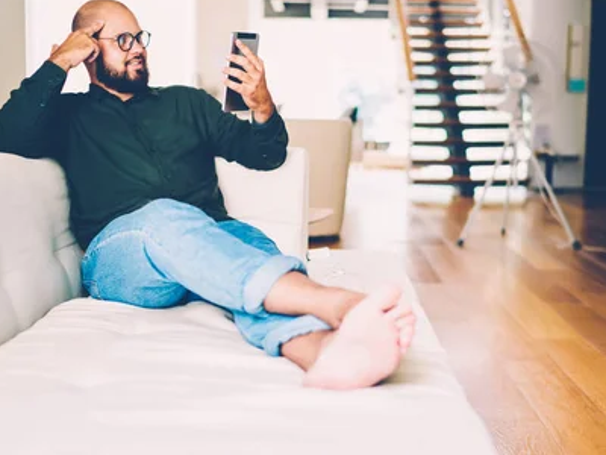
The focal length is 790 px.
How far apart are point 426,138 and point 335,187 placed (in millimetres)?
4153

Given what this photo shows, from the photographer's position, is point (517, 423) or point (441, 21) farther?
point (441, 21)

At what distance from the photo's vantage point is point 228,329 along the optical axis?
65.2 inches

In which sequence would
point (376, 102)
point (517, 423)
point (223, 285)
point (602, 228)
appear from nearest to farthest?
point (223, 285) → point (517, 423) → point (602, 228) → point (376, 102)

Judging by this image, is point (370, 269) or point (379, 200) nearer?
point (370, 269)

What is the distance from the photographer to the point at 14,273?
5.44 feet

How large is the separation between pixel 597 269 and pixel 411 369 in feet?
10.9

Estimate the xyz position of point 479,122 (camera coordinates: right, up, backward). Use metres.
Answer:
(2.06, 1.23, -9.19)

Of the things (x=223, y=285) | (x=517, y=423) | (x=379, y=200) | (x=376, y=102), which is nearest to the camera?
(x=223, y=285)

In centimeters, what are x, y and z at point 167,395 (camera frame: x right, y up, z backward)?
(-21, -26, -123)

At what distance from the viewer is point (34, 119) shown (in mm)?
1845

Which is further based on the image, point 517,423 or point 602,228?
point 602,228

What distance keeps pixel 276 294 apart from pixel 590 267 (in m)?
3.45

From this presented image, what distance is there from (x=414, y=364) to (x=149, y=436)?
21.5 inches

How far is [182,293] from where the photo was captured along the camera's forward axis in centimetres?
178

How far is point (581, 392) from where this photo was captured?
2.44 metres

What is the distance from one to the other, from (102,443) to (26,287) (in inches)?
28.5

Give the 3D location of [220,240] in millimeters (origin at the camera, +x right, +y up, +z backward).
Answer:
(-162, -25, -1544)

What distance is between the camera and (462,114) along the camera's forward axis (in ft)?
31.3

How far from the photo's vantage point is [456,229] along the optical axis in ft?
19.3

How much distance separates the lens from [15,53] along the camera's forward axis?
8.26 feet

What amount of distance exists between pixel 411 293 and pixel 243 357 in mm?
732

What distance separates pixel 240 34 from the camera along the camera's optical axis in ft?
6.61
